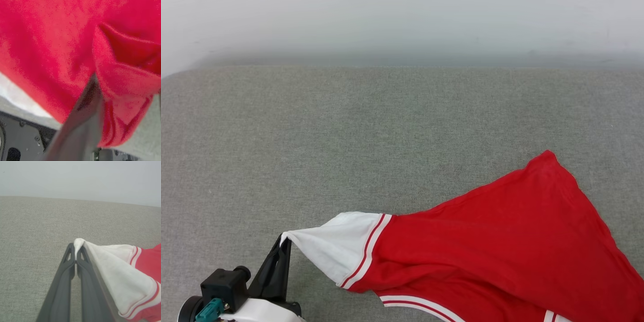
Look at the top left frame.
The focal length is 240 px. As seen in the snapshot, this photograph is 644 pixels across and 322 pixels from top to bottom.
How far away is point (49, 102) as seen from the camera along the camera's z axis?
16.1 centimetres

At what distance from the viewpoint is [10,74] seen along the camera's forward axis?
0.542 feet

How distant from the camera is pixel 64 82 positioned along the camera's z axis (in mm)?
157

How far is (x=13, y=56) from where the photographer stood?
0.161 meters

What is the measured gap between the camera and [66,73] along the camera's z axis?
0.500 ft
